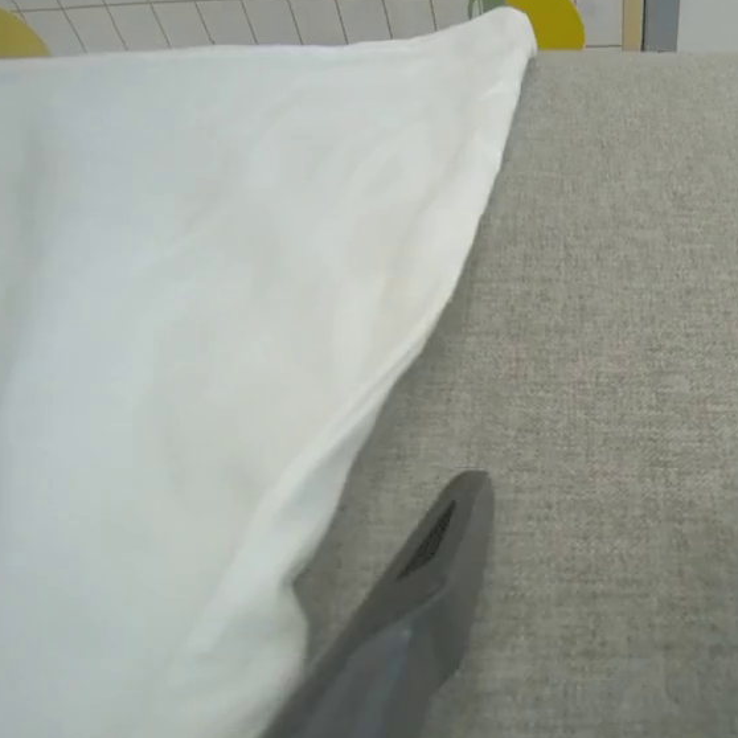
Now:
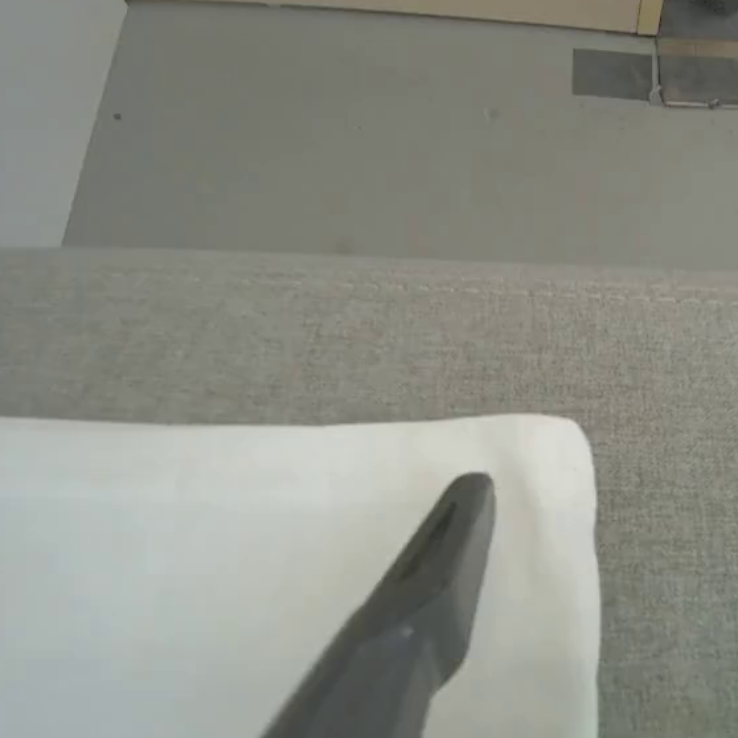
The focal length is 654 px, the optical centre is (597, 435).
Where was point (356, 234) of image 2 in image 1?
hidden
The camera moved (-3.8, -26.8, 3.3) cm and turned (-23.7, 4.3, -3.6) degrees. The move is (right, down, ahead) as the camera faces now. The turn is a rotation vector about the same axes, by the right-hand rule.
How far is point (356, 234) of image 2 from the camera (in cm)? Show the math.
In image 1: hidden, so can't triangulate
Estimated depth ≈ 54.5 cm
